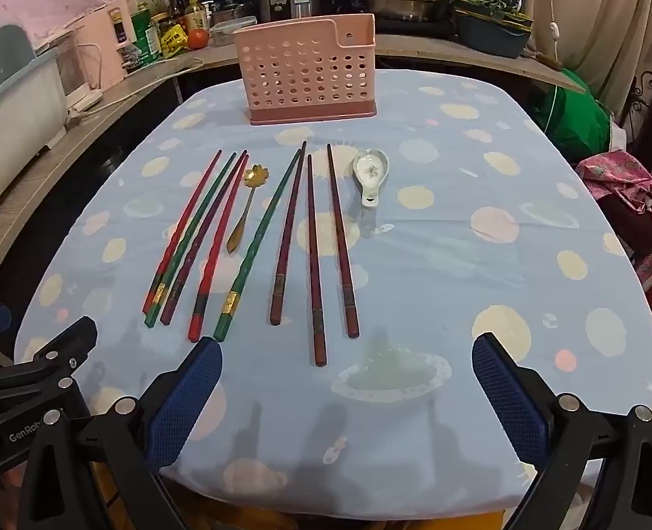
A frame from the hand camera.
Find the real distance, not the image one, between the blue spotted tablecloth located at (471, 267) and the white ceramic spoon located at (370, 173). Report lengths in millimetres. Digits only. 144
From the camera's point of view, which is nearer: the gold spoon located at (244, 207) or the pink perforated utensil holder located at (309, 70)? gold spoon
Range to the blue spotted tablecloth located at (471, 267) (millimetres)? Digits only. 226
